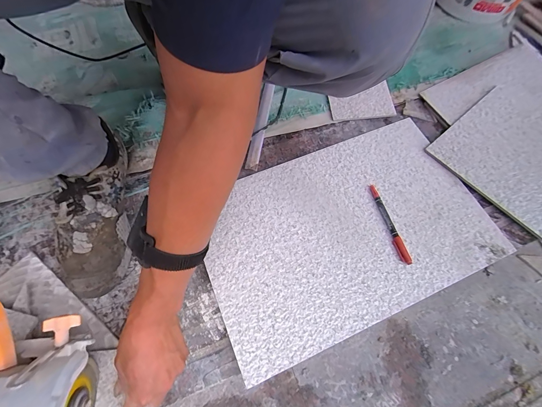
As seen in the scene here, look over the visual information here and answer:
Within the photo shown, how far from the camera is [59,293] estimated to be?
1.341ft

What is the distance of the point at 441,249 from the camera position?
0.447 m

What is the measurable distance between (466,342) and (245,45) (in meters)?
0.727

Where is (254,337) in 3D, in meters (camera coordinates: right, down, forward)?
(-0.023, 0.192, 0.384)

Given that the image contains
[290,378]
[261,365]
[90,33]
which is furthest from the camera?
[90,33]

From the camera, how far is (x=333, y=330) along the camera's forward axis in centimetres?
38.9

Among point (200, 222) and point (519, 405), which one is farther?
point (519, 405)

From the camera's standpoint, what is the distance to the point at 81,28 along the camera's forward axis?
651mm

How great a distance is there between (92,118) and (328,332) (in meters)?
0.445

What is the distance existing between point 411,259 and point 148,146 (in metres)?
0.512

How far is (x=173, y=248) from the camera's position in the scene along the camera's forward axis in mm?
260

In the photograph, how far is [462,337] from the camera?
23.24 inches

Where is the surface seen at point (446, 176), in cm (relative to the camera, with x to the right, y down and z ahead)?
(34.3, -5.3, 52.5)

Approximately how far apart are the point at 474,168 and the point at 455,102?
0.638ft

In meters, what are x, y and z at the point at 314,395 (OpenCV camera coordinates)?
(0.086, 0.382, 0.534)

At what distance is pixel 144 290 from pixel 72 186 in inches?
8.24

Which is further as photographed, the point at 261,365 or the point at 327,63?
the point at 261,365

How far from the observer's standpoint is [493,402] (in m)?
0.536

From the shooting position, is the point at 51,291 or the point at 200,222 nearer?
the point at 200,222

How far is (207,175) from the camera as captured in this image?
219mm

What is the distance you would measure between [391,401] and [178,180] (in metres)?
0.604

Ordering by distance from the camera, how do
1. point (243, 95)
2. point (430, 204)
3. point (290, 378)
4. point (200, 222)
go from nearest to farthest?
point (243, 95)
point (200, 222)
point (430, 204)
point (290, 378)

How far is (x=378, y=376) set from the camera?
551mm
